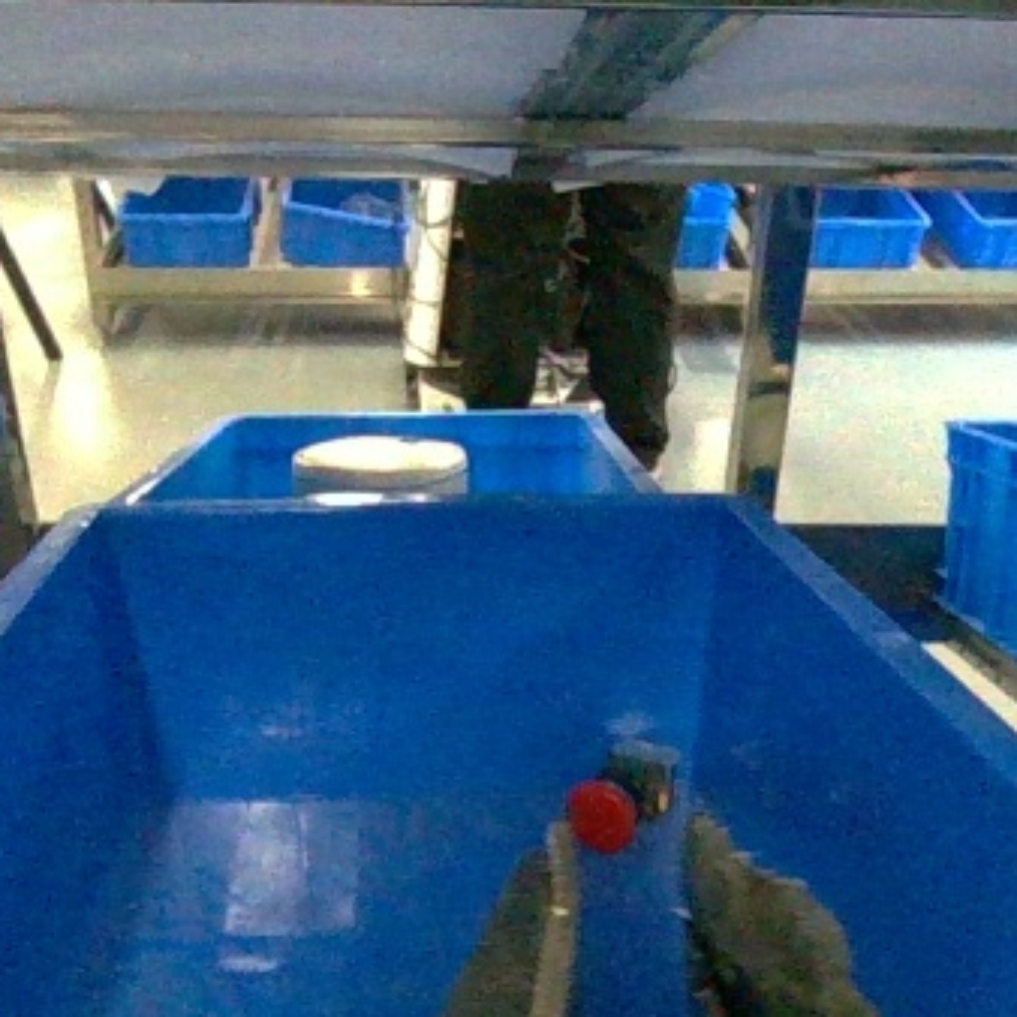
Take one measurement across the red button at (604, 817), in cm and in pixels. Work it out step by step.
Real size ≈ 4.0 cm
Edges: (574, 788), (630, 843)
Size in the image = sqrt((630 - 574)^2 + (843 - 788)^2) = 78 px
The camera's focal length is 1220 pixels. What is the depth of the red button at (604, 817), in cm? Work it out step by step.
Depth = focal length * real size / size in the image = 1220 * 4.0 / 78 = 62.6 cm
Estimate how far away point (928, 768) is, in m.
0.395
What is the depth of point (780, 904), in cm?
8.7
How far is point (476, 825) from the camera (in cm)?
65.2
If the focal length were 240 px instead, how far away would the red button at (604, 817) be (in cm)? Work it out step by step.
Depth = focal length * real size / size in the image = 240 * 4.0 / 78 = 12.3 cm
